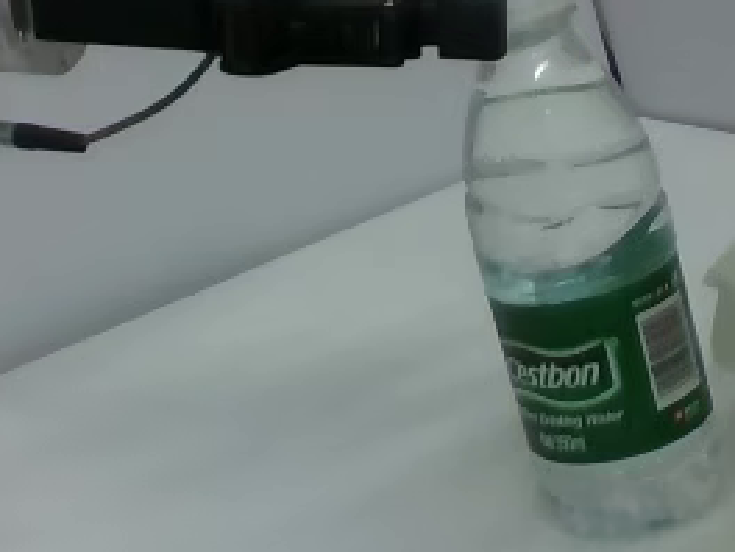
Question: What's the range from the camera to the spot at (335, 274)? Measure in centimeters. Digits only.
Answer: 88

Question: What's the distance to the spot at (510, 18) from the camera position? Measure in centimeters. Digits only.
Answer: 48

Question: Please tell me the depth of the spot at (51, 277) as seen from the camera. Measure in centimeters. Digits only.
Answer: 92

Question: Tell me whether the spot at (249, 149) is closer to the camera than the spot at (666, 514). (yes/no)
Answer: No

